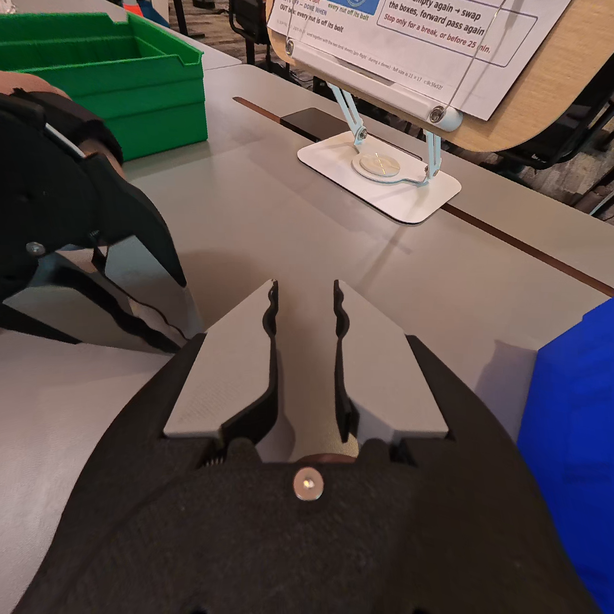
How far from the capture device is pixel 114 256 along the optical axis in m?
0.127

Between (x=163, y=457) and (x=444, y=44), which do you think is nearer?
(x=163, y=457)

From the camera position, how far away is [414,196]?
369mm

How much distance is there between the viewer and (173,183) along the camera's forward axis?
1.101 ft

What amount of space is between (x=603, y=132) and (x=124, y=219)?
15.779 ft

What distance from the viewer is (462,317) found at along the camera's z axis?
0.259 metres

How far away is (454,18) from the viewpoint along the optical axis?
0.668ft

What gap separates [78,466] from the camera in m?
0.161

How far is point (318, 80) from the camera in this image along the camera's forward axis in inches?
89.65

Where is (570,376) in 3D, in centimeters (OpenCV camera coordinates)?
(18.2, 4.8, 17.8)

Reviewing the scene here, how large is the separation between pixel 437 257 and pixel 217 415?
12.21 inches

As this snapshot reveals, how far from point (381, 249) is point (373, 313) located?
0.219 m

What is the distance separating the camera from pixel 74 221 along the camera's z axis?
0.108 m

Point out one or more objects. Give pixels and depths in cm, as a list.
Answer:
- blue plastic box (571,432): 14.8 cm
- white stand (409,197): 36.6 cm

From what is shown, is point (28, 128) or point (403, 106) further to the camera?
point (403, 106)

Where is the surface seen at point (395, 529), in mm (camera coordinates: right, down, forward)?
(15, 38, 44)

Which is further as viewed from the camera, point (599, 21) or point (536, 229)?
point (536, 229)

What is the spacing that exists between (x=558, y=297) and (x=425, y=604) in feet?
1.206
